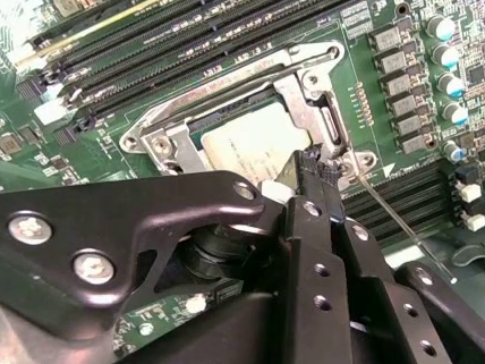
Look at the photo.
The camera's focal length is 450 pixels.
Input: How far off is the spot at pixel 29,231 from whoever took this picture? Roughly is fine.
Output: 8 centimeters
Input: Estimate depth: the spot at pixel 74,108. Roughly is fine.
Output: 18 centimeters
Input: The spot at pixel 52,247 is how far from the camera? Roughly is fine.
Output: 7 centimeters
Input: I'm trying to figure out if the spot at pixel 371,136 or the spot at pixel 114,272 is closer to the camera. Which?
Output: the spot at pixel 114,272
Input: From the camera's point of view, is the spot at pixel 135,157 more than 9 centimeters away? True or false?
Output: true
